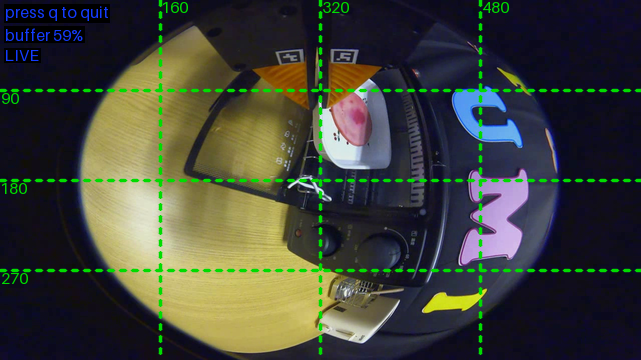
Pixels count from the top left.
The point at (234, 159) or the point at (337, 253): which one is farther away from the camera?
The point at (234, 159), I'd say.

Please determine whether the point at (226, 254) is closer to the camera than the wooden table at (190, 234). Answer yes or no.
no

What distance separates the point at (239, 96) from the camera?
The depth is 0.150 meters.

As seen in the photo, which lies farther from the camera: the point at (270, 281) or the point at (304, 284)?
The point at (304, 284) is deeper.

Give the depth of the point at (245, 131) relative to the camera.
It's about 0.165 meters away.

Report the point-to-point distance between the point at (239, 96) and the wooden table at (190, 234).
About 0.186 meters apart.

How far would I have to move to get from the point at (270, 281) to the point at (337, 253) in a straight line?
It's about 0.155 meters.

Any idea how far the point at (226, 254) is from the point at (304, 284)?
Looks like 0.185 meters.

